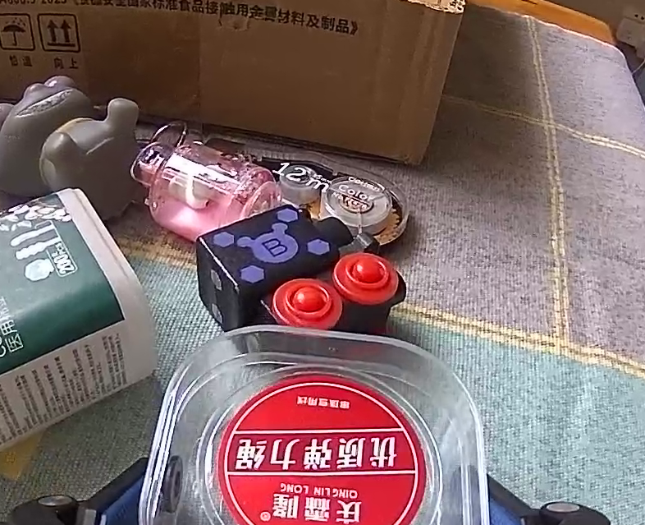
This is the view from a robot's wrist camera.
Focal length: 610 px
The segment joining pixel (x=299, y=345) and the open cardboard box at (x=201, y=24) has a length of 15 centimeters.
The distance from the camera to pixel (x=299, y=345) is 13 centimeters.
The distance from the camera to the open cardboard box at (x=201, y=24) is 23 centimeters.
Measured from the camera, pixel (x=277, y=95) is 25 centimeters away.
